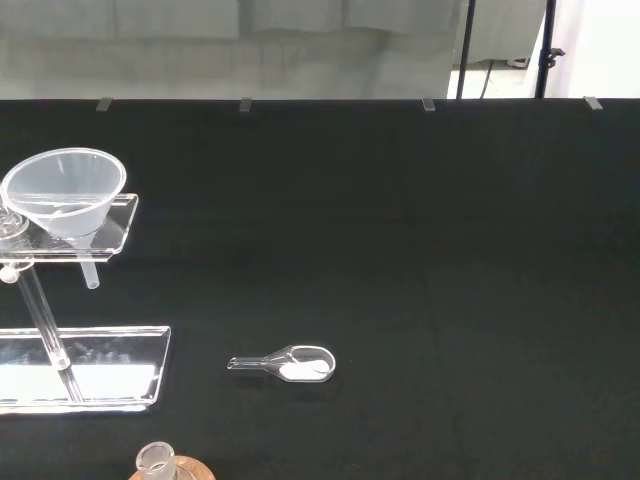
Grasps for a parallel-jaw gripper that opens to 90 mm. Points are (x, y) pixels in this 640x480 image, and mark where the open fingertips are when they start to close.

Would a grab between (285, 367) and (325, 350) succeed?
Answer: No

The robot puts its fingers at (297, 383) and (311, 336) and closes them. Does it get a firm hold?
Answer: Yes

